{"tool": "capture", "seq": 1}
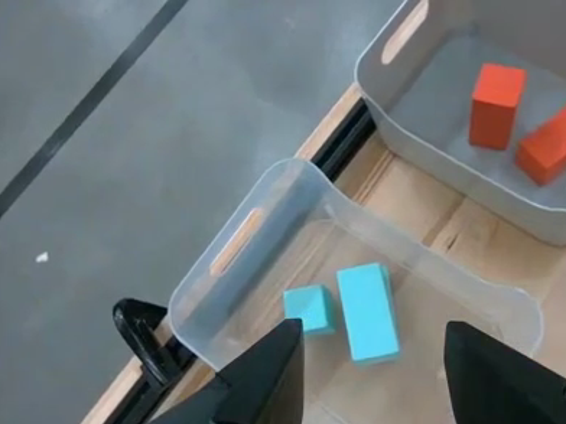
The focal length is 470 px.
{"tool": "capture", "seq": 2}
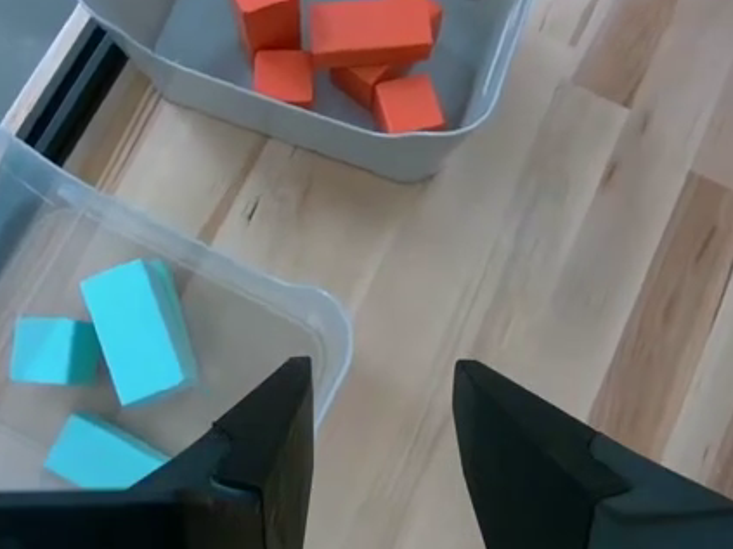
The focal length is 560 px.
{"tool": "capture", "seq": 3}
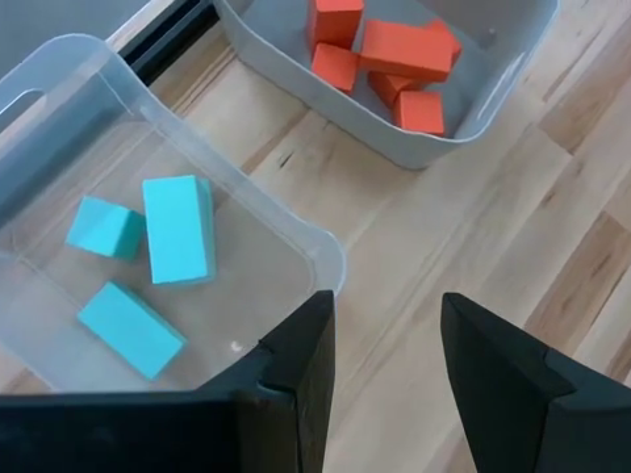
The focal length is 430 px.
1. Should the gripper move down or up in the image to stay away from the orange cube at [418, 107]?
down
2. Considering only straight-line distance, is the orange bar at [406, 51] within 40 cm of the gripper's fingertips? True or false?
true
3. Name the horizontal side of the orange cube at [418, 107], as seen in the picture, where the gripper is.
left
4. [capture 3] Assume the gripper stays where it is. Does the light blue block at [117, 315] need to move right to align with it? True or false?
true
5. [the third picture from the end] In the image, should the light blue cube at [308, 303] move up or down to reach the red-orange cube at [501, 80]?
up
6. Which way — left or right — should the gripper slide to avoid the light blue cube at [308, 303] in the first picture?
right
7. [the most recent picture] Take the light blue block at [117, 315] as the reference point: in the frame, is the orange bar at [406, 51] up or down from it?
up
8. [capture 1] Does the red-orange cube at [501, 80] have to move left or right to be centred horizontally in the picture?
left
